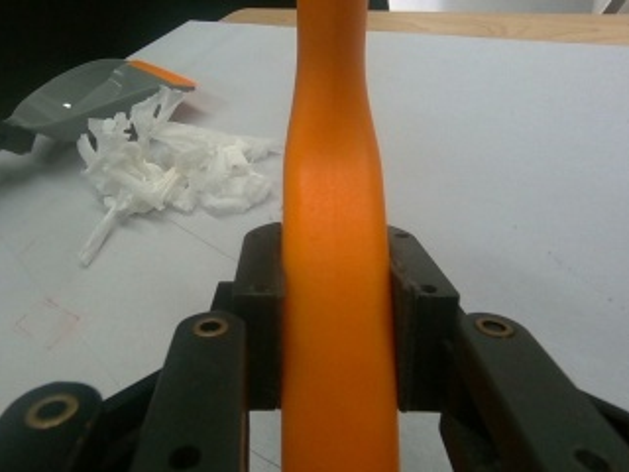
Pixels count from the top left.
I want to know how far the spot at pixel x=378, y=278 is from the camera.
Around 8.4 cm.
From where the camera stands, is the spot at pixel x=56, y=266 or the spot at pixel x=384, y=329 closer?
The spot at pixel x=384, y=329.
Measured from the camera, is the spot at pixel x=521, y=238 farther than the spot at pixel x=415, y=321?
Yes.
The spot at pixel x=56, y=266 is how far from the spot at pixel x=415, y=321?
Around 29.4 cm.
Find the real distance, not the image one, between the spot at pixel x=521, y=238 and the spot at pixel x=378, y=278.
Around 16.9 cm.
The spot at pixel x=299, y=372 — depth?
Around 7.9 cm.
